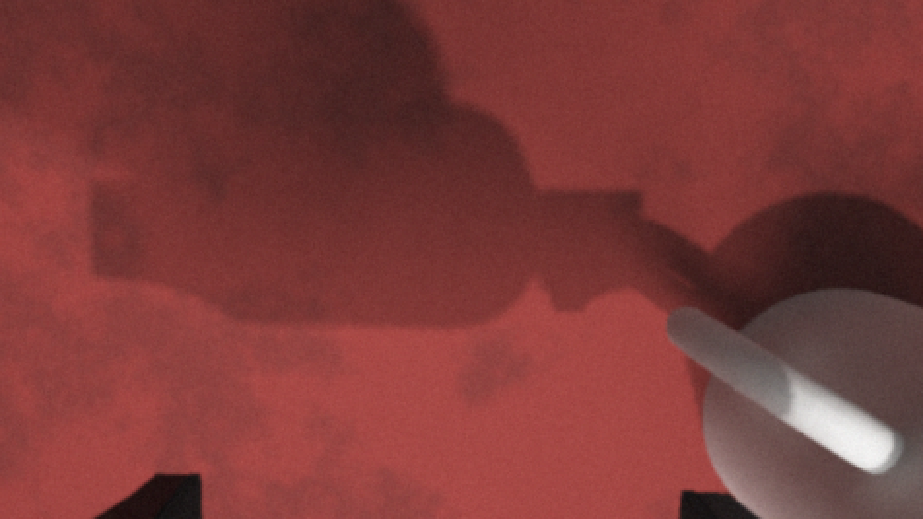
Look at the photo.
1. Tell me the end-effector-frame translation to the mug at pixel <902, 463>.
0.086 m to the right, 0.008 m up, 0.004 m forward
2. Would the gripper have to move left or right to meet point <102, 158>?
left
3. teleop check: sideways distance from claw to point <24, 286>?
0.121 m to the left
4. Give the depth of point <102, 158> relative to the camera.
0.235 m
